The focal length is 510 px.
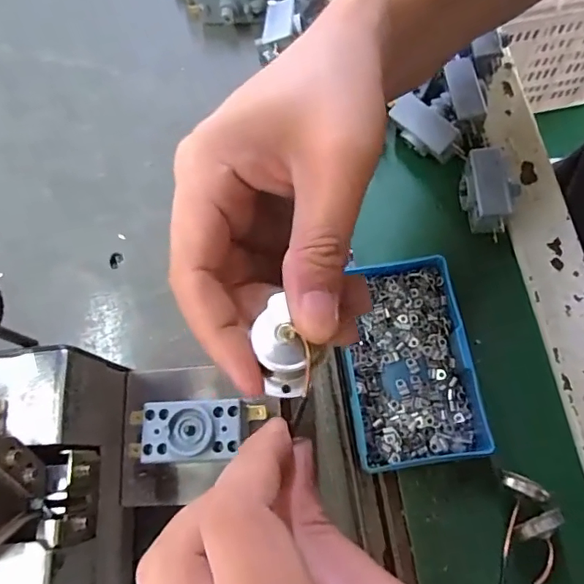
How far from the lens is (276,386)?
0.17 m

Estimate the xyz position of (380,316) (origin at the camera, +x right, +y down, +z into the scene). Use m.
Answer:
(0.054, 0.015, 0.309)

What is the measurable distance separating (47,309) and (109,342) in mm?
46

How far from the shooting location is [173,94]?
1.149 feet

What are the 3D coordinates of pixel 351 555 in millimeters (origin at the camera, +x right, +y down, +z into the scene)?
(17, 77, 147)

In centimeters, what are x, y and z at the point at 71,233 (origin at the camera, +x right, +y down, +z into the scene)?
(-14.1, -3.8, 32.4)

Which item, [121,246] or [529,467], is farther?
[529,467]

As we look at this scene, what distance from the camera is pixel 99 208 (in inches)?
12.92

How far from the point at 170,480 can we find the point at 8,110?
0.28m

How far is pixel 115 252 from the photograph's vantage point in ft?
1.05

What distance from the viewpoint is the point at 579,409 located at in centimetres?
28.7

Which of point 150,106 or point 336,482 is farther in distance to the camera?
point 150,106

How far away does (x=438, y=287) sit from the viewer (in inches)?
12.07

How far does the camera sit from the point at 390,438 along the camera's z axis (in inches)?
11.10

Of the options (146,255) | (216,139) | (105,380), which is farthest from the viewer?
(146,255)

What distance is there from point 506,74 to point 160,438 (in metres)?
0.33

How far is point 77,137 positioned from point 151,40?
3.71 inches

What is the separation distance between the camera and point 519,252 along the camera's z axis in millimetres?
322

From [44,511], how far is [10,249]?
18.5 cm

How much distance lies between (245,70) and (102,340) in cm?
20.4

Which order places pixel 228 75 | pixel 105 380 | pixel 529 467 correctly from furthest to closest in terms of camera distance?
pixel 529 467 → pixel 228 75 → pixel 105 380

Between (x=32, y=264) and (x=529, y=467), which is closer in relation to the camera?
(x=32, y=264)

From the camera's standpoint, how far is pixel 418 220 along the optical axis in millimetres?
353
